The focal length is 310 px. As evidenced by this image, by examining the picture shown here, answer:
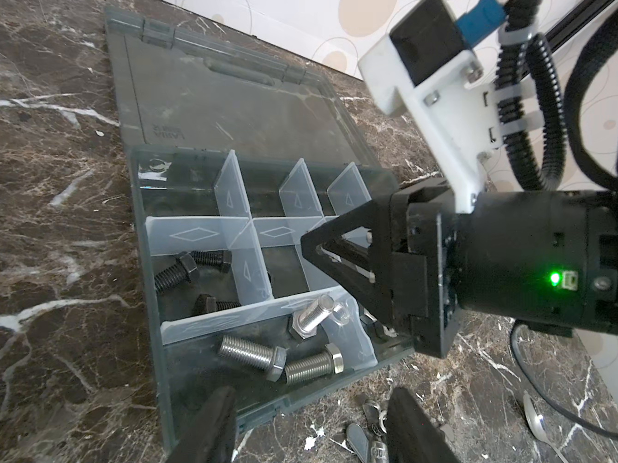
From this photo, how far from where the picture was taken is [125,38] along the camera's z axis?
0.33 m

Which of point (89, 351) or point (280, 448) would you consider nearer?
point (89, 351)

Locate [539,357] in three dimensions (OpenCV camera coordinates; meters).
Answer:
(0.354, 0.180, 0.475)

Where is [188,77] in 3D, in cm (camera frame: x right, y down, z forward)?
(-13.9, -16.5, 35.6)

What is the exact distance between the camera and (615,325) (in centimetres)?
11.6

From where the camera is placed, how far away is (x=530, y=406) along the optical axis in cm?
38.8

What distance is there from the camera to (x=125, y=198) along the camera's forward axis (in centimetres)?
25.7

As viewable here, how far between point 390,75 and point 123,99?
0.26 meters

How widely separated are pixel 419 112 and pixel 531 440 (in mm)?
434

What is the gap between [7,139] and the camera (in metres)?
0.23

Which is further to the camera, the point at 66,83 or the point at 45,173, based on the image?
the point at 66,83

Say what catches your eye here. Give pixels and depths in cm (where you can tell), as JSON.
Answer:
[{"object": "clear divider", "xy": [226, 321]}, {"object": "organizer box", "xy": [197, 375], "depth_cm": 22.4}]

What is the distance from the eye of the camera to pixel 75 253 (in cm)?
22.2

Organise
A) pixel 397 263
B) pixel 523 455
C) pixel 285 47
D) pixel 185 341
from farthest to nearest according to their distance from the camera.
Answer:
pixel 285 47 > pixel 523 455 > pixel 185 341 > pixel 397 263

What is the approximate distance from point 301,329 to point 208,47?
343mm

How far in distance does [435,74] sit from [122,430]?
0.26 m

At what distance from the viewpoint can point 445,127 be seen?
0.486 ft

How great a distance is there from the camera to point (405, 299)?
14.6 cm
